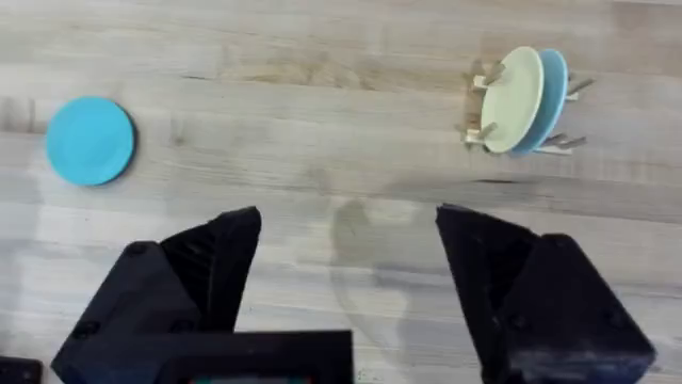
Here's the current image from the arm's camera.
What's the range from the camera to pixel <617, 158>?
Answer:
I'd estimate 19.1 in.
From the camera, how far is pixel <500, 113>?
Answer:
Roughly 17.4 in.
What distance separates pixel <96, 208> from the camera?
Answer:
Pixel <96, 208> sits about 19.8 in away.
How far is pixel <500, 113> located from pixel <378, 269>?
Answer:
That's roughly 9.2 in.
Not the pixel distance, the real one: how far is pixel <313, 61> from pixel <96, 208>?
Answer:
Estimated: 13.4 in.
